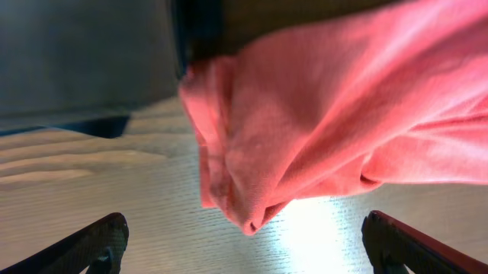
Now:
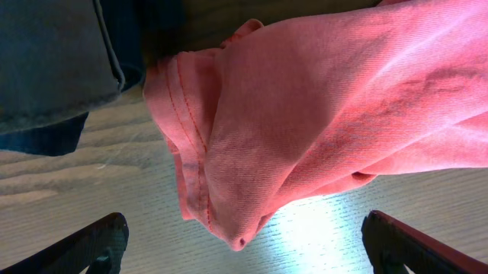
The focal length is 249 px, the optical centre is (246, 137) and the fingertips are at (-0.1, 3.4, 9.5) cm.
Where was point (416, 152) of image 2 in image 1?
[422, 164]
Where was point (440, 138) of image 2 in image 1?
[444, 153]
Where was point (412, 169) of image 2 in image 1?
[417, 179]
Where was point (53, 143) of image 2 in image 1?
[108, 127]
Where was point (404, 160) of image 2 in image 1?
[410, 170]
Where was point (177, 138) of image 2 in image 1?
[207, 132]
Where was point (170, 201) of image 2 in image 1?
[190, 189]
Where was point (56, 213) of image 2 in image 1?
[87, 192]
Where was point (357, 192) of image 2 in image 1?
[364, 197]
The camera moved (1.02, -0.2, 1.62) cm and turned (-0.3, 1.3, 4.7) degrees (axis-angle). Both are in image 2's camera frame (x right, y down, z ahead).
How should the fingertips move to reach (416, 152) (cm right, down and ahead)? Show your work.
In image 1: (422, 164)
Lens distortion: small
Corrected for the turn = (422, 164) rotated by (0.3, -1.3, -4.7) degrees = (415, 148)
Parallax in y = 148 - 152 = -4 px, too small to triangulate
Depth ≈ 16.6 cm
Right of the camera ≈ 11.5 cm
Down from the camera ≈ 1.0 cm
From the fingertips = (right, down, depth) - fingertips = (11.5, 1.0, 16.6) - (-0.1, 3.4, 9.5) = (11.6, -2.4, 7.1) cm
Between the fingers? no
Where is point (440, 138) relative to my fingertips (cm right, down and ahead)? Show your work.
In image 1: (444, 153)
Lens distortion: small
Corrected for the turn = (444, 153) rotated by (0.3, -1.3, -4.7) degrees = (435, 136)
Parallax in x = 435 - 440 = -5 px, too small to triangulate
Depth ≈ 16.3 cm
Right of the camera ≈ 12.9 cm
Down from the camera ≈ 0.0 cm
From the fingertips = (right, down, depth) - fingertips = (12.9, 0.0, 16.3) - (-0.1, 3.4, 9.5) = (13.0, -3.4, 6.8) cm
Between the fingers? no
